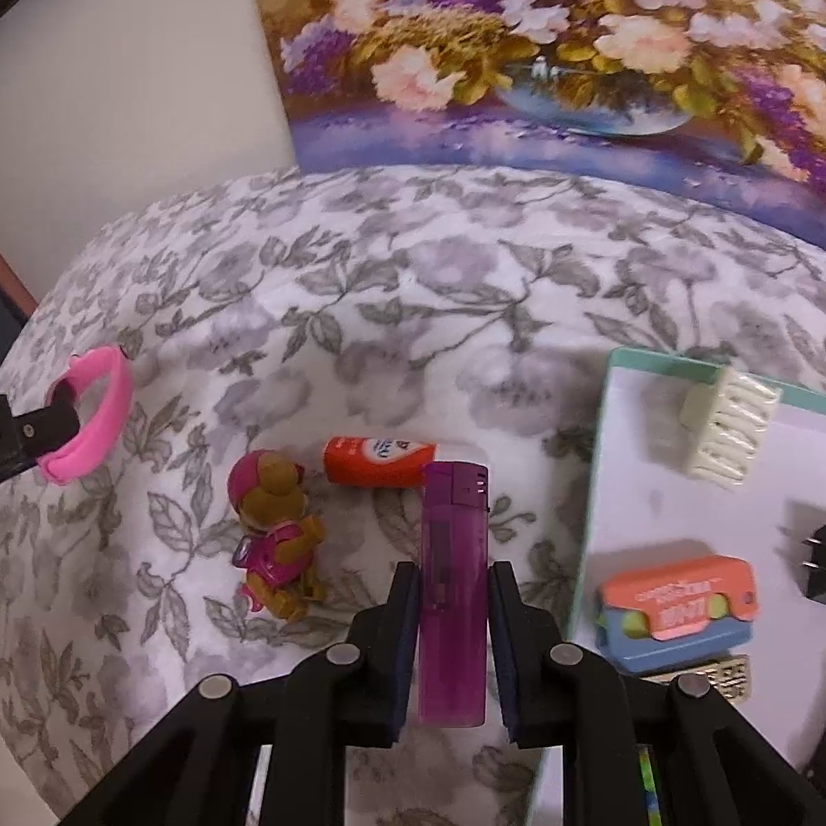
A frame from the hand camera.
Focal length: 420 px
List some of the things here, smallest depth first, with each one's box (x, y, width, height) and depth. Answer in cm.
orange and blue toy: [596, 555, 163, 119]; 13.9 cm
cream plastic part: [680, 367, 101, 121]; 14.7 cm
toy dog figurine: [227, 450, 99, 173]; 17.6 cm
red glue stick: [324, 436, 162, 53]; 18.8 cm

